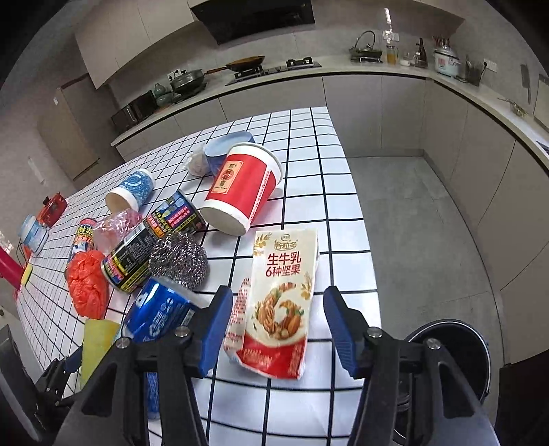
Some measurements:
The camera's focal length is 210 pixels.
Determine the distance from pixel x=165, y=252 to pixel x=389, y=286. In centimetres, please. Approx. 108 cm.
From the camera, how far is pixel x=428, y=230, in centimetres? Approx. 108 cm.
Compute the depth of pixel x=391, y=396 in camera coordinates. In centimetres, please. Approx. 4 cm.
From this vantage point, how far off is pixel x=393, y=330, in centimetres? Approx. 83 cm.
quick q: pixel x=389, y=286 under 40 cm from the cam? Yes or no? No.
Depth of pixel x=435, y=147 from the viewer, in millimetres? Approx. 1198 mm.
